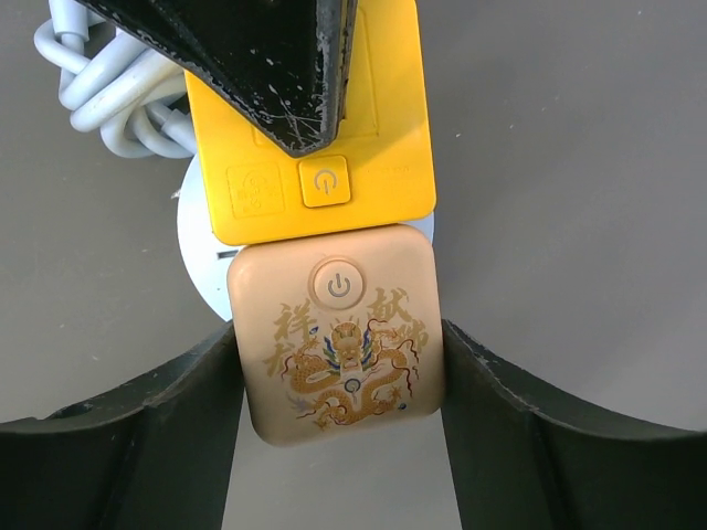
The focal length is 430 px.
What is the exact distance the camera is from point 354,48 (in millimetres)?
105

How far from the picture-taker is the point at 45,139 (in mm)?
173

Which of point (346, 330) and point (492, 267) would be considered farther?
point (492, 267)

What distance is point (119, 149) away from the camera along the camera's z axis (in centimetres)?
16.5

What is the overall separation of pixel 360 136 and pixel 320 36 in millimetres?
38

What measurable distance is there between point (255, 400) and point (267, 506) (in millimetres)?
129

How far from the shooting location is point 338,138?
108 mm

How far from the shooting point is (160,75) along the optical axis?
135 mm

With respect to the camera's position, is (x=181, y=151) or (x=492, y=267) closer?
(x=181, y=151)

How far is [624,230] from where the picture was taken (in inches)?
9.05

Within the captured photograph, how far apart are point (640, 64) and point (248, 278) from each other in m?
0.23

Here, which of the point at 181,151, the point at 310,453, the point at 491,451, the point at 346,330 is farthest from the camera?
the point at 310,453

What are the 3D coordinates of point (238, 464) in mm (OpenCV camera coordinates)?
(-56, 95, 208)

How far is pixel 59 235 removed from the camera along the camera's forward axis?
179 mm

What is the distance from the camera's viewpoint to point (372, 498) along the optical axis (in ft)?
0.73

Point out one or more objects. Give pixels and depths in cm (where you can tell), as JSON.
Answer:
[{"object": "yellow cube socket", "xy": [377, 133], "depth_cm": 10.9}, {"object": "beige dragon-printed cube plug", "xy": [343, 342], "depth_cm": 11.7}, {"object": "cable", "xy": [99, 99]}]

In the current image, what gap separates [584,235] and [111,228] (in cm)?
22.9

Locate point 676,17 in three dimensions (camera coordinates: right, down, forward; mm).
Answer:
(164, -128, 218)
